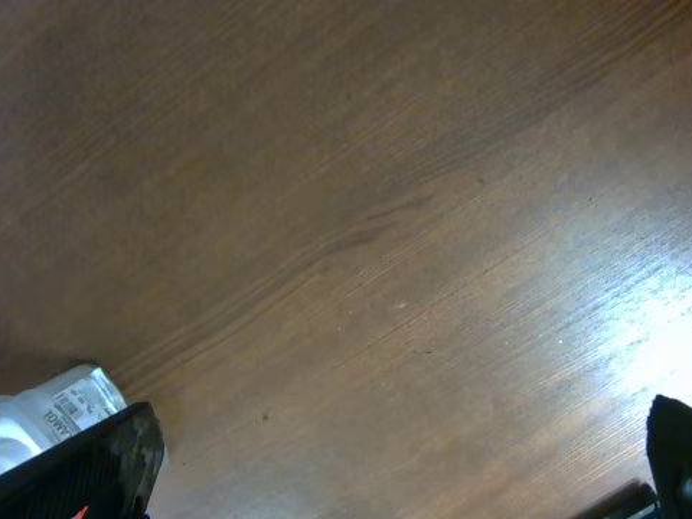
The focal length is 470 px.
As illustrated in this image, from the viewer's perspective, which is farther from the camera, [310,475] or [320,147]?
[310,475]

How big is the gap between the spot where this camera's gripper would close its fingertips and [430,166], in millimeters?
295

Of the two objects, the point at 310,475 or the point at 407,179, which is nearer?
the point at 407,179

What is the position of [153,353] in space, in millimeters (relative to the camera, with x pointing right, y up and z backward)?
(-163, -80, -413)

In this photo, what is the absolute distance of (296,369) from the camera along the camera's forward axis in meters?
0.402

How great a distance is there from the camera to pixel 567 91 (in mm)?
343

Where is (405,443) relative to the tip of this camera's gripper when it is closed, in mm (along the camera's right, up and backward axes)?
(45, -126, -310)

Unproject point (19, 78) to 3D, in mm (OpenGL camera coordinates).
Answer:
(-254, 142, -385)

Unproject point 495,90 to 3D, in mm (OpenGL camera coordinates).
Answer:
(115, 130, -348)

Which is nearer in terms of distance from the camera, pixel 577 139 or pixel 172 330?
pixel 577 139

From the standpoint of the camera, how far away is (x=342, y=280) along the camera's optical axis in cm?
38.5

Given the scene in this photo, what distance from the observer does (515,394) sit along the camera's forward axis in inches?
15.25

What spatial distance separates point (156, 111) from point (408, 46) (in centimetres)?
20.3

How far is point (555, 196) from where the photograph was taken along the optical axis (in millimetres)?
357

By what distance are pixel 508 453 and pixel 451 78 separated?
317 millimetres

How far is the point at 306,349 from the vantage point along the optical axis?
0.399 meters

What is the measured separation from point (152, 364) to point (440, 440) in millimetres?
257

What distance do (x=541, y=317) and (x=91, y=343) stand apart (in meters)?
0.381

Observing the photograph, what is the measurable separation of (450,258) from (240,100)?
20.7 centimetres

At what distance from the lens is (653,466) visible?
8.5 centimetres

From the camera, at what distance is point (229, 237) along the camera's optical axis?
1.275 feet

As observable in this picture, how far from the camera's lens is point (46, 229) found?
15.90 inches

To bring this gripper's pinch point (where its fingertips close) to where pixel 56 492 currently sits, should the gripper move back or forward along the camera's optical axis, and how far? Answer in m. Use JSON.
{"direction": "back", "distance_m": 0.030}

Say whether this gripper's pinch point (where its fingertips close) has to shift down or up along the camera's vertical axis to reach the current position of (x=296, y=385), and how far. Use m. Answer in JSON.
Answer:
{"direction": "down", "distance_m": 0.073}

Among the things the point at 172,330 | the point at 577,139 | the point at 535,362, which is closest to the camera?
the point at 577,139

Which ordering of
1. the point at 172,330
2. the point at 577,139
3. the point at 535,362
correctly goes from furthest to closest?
the point at 172,330 > the point at 535,362 > the point at 577,139

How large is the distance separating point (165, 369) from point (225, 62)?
25.8cm
